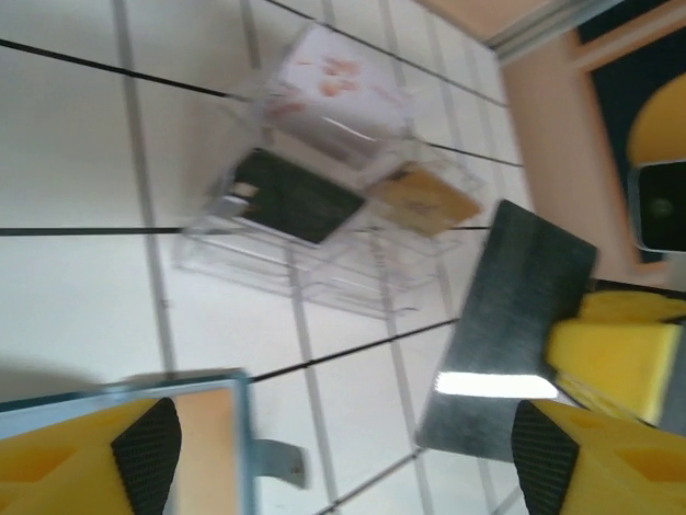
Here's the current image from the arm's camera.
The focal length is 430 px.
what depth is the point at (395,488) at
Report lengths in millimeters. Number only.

344

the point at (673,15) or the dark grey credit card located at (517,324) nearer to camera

dark grey credit card located at (517,324)

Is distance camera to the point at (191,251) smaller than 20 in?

Yes.

